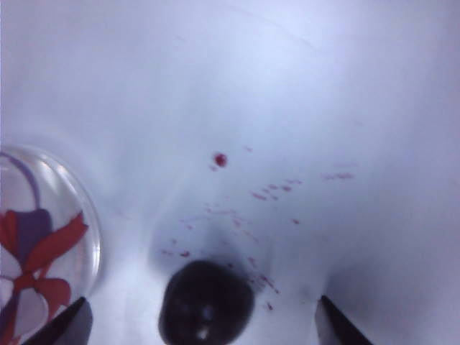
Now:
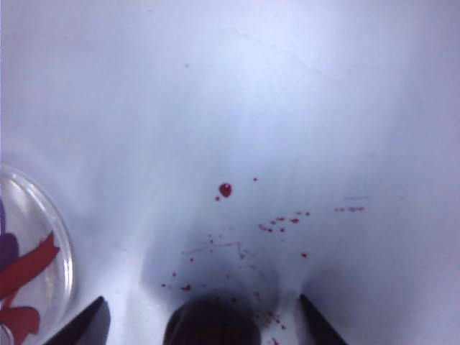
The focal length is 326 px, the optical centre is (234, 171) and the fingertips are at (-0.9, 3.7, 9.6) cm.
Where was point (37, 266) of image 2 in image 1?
[68, 241]
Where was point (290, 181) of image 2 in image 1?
[282, 151]
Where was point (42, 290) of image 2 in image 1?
[72, 264]
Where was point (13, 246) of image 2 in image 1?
[47, 221]
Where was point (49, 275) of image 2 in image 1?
[79, 252]
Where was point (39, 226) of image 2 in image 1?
[70, 205]
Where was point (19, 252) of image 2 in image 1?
[52, 227]
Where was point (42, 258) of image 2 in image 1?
[72, 234]
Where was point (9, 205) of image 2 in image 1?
[42, 183]
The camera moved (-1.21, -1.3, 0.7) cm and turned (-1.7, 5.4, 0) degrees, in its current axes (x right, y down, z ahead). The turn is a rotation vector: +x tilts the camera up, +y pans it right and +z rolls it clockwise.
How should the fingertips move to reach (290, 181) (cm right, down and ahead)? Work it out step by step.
In image 1: (282, 151)
Lens distortion: small
With the camera's turn undone = (282, 151) rotated by (1.7, -5.4, 0) degrees = (251, 141)
Parallax in y = 141 - 181 = -40 px
Pixels from centre = 141 - 171 = -30 px
Depth = (focal length · move down - pixels from centre · move ahead) / parallax = (326 · (-1.3) - (-30) · 0.7) / (-40) = (-423.8 - (-21)) / (-40) = -402.8 / (-40) = 10.1 cm
Right of the camera = (x - centre x) · depth / focal length = (290 - 234) · 10.1 / 326 = 1.7 cm
Down from the camera = (y - centre y) · depth / focal length = (181 - 171) · 10.1 / 326 = 0.3 cm
From the fingertips = (right, down, depth) - fingertips = (1.7, 0.3, 10.1) - (-0.9, 3.7, 9.6) = (2.6, -3.4, 0.5) cm
If I closed now, would that point be between the fingertips? no
